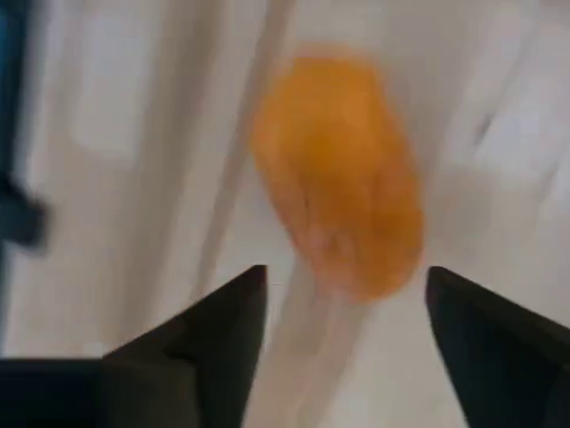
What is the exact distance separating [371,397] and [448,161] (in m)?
0.11

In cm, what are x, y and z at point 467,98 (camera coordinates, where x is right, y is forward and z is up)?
(7.1, 14.6, 4.5)

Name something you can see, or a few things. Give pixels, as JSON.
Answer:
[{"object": "orange fruit", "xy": [340, 172]}]

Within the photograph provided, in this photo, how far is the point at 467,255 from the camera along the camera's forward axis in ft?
0.52

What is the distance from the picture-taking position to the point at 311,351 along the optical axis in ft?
0.59

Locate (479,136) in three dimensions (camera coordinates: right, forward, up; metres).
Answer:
(0.077, 0.148, 0.031)

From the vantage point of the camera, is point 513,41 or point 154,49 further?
point 154,49

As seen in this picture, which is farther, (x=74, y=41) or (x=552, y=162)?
(x=74, y=41)

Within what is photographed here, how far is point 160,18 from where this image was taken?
16.3 centimetres

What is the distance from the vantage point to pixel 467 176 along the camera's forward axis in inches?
5.96

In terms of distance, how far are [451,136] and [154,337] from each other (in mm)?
132

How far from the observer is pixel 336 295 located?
0.17 meters

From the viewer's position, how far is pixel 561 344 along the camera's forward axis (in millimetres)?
60

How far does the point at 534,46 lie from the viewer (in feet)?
0.45

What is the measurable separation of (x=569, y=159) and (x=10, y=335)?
0.28 meters

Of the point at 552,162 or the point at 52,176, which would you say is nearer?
the point at 552,162

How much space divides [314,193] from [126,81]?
0.352 ft

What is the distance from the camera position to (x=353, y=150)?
0.11 meters
